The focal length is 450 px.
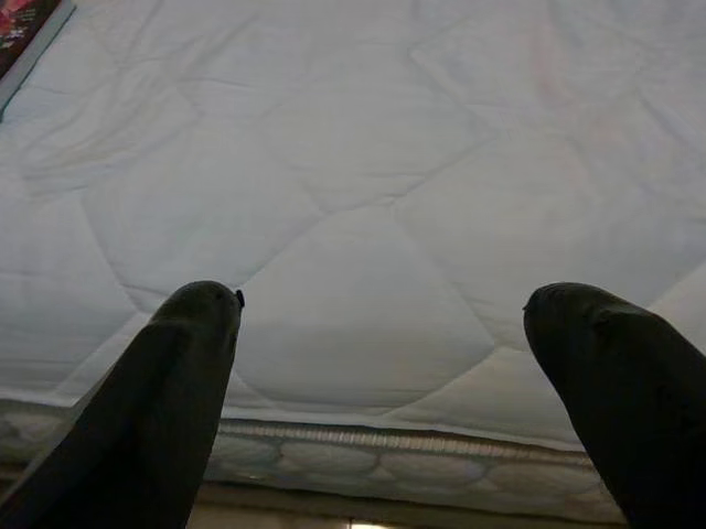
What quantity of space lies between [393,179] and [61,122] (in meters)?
0.230

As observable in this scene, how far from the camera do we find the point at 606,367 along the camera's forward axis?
0.074 meters

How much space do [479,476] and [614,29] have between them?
0.288 meters

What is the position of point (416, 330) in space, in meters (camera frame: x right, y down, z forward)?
(0.030, 0.033, 0.214)

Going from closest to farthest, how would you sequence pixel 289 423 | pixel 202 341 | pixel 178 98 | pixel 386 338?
pixel 202 341 < pixel 386 338 < pixel 289 423 < pixel 178 98

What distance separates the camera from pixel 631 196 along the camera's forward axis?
21.8 centimetres

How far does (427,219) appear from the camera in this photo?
22.7 cm

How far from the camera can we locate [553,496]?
0.271 meters

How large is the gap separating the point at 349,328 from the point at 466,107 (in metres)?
0.146

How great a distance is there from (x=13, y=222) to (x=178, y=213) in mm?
103

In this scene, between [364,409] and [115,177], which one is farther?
[115,177]

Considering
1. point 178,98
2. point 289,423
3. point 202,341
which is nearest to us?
point 202,341

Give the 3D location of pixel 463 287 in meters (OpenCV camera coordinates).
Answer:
(0.053, 0.013, 0.213)

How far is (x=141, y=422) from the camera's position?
5.8 centimetres

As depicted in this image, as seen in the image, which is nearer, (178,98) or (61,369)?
(61,369)

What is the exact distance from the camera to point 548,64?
0.885 feet

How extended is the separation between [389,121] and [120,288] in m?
0.178

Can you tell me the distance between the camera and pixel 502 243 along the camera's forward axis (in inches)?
8.53

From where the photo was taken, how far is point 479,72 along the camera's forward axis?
0.275 metres

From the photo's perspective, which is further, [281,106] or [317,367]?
[281,106]

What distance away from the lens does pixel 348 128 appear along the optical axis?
0.263m

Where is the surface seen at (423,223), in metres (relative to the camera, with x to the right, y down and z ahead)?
(0.035, -0.019, 0.226)
